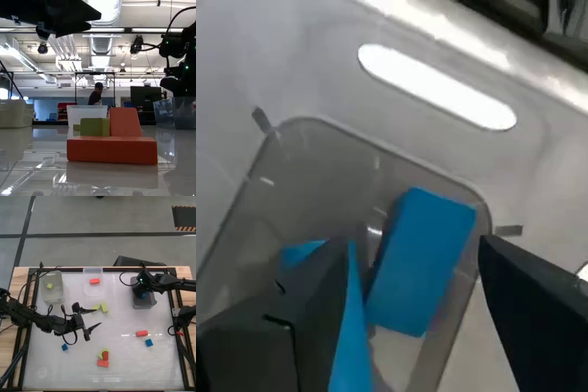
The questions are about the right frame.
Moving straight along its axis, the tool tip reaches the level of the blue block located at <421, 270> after 0.035 m.
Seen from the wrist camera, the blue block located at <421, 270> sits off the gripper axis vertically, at 0.029 m down.
